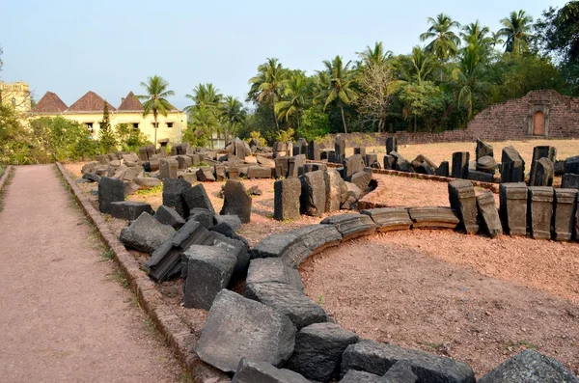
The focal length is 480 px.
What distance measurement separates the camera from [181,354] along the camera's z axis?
3.66 meters

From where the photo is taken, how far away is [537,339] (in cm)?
407

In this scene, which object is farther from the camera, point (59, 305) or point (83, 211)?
point (83, 211)

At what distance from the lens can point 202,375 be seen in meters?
3.31

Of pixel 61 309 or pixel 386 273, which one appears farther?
pixel 386 273

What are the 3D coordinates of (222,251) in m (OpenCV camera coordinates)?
(-0.72, 0.64, 5.12)

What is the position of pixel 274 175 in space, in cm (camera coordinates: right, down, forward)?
(-50, -55, 1598)

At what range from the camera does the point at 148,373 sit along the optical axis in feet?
11.7

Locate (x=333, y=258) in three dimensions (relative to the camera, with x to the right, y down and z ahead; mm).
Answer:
(599, 909, 6516)

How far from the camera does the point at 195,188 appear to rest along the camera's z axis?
330 inches

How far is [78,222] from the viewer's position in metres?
9.43

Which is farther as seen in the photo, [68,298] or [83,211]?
[83,211]

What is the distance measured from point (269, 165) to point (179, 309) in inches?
569

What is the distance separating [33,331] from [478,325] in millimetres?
4056

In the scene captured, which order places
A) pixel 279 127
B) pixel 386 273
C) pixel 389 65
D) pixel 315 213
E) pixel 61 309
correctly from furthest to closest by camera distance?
pixel 279 127 > pixel 389 65 > pixel 315 213 > pixel 386 273 > pixel 61 309

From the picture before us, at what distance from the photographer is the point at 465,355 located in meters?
3.79

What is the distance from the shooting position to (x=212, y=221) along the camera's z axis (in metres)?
7.22

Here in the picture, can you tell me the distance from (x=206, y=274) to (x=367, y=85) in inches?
1384

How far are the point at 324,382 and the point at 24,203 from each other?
452 inches

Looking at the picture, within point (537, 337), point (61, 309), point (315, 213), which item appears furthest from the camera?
point (315, 213)

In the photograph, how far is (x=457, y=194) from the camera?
7582 mm

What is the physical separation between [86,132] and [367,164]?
20251 mm

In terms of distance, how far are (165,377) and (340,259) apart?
132 inches
